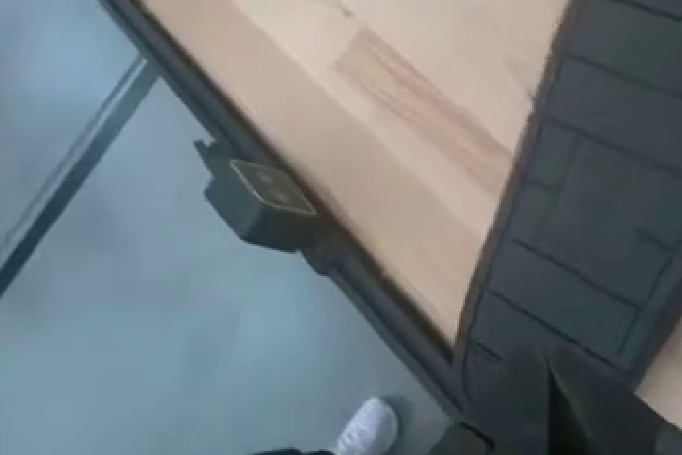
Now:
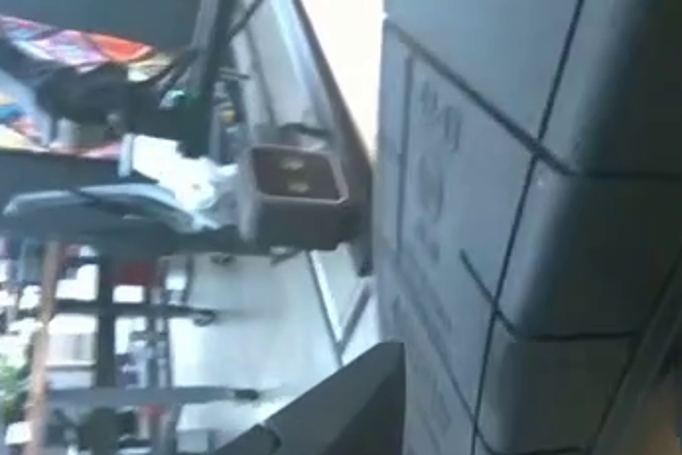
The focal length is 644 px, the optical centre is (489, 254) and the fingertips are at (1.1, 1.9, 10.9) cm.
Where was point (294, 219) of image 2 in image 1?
[283, 224]
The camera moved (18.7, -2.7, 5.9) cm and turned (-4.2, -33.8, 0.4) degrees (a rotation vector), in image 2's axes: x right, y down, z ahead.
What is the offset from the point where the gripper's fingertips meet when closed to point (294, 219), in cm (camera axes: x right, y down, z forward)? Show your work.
Match in image 1: (283, 224)
Lens distortion: small
Without the rotation = (283, 224) rotated by (4.2, 33.8, -0.4) degrees = (674, 176)
Shift in x = 674 − 294 = 380 px
Pixels from centre = 674 − 489 = 185 px
Depth = (focal length × move right − pixels from centre × move ahead) / shift = (644 × 18.7 − 185 × 5.9) / 380 = (12042.8 − 1091.5) / 380 = 10951.3 / 380 = 28.8 cm
Right of the camera = (x − centre x) × depth / focal length = (294 − 489) × 28.8 / 644 = -8.7 cm
Down from the camera = (y − centre y) × depth / focal length = (219 − 254) × 28.8 / 644 = -1.6 cm
From the fingertips = (right, down, depth) − fingertips = (-8.7, -1.6, 28.8) − (1.1, 1.9, 10.9) = (-9.8, -3.5, 17.9) cm
Between the fingers? no
